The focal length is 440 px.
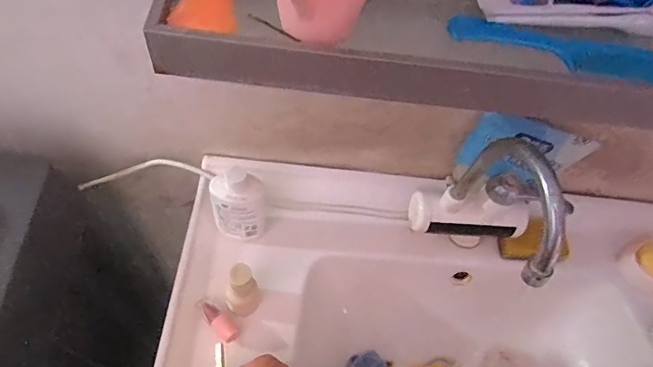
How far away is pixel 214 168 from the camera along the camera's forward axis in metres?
0.642

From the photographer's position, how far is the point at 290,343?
21.77 inches

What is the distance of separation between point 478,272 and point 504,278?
3.9cm

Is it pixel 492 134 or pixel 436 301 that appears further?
pixel 436 301

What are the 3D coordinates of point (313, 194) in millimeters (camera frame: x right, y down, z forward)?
(-21, 18, 659)

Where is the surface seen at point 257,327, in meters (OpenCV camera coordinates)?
(-0.088, 0.185, 0.542)

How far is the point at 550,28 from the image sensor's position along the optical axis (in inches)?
16.06

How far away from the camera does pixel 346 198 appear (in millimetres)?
660

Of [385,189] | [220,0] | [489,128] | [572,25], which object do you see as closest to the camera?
[220,0]

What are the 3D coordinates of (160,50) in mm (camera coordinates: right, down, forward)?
(-132, -105, 351)

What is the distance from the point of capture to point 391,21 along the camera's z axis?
0.434 metres

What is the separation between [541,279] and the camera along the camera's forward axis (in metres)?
0.421

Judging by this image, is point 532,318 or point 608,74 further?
point 532,318

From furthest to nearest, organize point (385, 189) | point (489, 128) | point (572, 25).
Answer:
1. point (385, 189)
2. point (489, 128)
3. point (572, 25)

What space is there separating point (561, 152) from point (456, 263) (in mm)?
215

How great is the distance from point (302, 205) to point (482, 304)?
1.053 feet

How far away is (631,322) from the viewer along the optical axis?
628mm

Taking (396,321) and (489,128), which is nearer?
(489,128)

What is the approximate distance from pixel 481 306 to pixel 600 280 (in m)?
0.169

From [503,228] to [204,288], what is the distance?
40.6cm

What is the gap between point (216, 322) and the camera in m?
0.525

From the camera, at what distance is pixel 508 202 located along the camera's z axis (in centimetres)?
55.9

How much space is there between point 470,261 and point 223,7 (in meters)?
0.490
